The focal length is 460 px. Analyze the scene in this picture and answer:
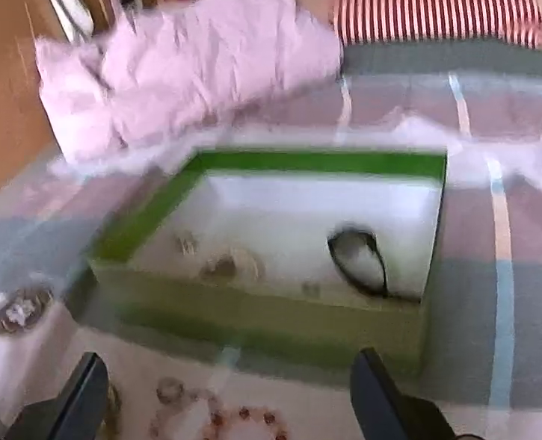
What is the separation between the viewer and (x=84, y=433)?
3.63 inches

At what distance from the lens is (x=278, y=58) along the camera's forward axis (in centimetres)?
76.7

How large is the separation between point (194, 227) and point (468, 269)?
0.957ft

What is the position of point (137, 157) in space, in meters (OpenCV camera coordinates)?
(-0.212, -0.102, 0.713)

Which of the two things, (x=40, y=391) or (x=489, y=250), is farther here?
(x=489, y=250)

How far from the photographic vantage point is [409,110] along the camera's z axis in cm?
67.3

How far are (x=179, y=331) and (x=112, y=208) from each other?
0.28 meters

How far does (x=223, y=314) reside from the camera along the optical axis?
1.108ft

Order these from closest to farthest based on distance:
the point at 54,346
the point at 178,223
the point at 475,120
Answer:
the point at 54,346, the point at 178,223, the point at 475,120

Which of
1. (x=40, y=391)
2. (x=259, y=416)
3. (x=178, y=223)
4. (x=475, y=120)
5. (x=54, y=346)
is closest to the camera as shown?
(x=259, y=416)

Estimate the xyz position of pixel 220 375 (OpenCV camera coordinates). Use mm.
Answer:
(-37, 119, 338)

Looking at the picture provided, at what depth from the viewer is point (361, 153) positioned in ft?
1.46

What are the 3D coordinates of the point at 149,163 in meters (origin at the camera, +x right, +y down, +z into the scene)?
(-0.183, -0.086, 0.680)

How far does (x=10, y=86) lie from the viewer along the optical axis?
2.315 ft

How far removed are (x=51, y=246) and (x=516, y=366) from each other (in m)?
0.53

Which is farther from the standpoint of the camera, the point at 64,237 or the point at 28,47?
the point at 28,47

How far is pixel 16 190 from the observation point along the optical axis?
71.2 cm

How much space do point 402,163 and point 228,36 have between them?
483 mm

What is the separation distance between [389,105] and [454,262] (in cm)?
37.8

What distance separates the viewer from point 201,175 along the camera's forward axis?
20.66 inches

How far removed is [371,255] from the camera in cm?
41.2

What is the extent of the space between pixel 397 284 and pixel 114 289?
0.24 metres

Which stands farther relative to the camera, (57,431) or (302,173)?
(302,173)
